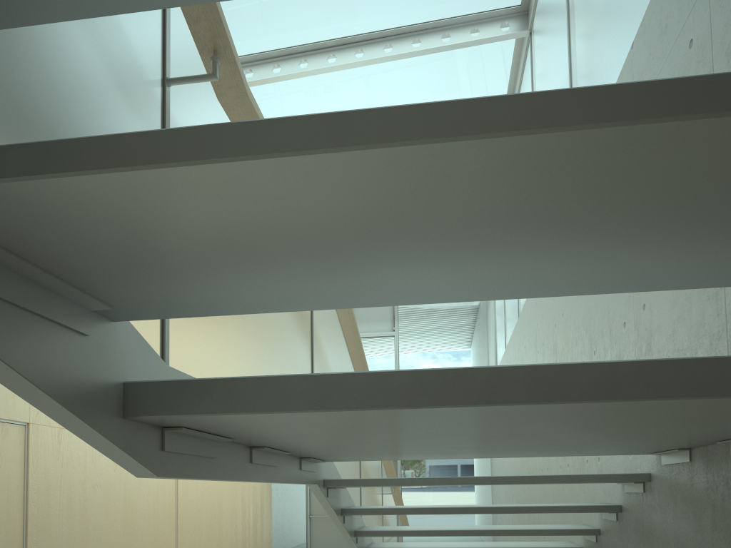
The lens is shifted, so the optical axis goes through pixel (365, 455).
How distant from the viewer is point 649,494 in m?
2.78

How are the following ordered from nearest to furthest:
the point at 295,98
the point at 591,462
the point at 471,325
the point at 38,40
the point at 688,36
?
1. the point at 38,40
2. the point at 688,36
3. the point at 591,462
4. the point at 295,98
5. the point at 471,325

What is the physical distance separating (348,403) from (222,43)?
0.93 meters

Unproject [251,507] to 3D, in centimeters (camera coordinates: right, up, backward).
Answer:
(-222, -102, -1181)

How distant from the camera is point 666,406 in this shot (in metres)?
1.08

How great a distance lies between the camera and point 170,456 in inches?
52.0

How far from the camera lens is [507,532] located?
3.76 meters

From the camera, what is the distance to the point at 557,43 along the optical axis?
4789mm

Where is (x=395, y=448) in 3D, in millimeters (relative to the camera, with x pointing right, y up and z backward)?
(102, 24, -2038)

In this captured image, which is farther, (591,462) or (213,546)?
(213,546)

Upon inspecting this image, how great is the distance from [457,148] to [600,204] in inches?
8.3

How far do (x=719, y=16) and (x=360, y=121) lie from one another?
7.03 ft

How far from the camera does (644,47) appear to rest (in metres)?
2.69

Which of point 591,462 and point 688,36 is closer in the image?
point 688,36

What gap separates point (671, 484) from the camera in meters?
2.50

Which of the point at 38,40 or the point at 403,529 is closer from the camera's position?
the point at 38,40

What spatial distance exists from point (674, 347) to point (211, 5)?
201cm

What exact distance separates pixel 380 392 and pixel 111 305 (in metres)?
0.47

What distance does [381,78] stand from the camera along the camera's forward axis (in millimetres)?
6999

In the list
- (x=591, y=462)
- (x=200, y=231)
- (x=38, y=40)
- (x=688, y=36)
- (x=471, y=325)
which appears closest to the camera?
(x=200, y=231)

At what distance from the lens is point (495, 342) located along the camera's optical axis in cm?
1109

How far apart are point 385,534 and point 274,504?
31.5 feet

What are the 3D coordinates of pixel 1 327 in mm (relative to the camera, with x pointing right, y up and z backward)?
(-495, 175, -826)
